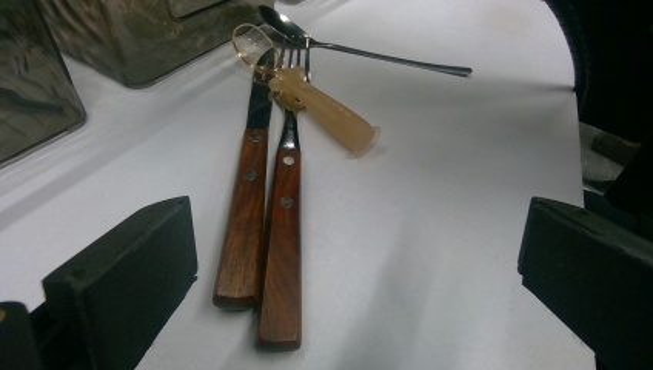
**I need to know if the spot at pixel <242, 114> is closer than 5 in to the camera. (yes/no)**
no

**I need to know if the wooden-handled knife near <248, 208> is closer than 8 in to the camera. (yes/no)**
yes

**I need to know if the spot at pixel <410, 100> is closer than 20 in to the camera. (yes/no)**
yes

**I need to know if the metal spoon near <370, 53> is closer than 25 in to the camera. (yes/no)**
yes

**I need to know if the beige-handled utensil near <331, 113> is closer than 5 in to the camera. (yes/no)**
no

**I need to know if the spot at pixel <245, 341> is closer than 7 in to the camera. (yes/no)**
yes

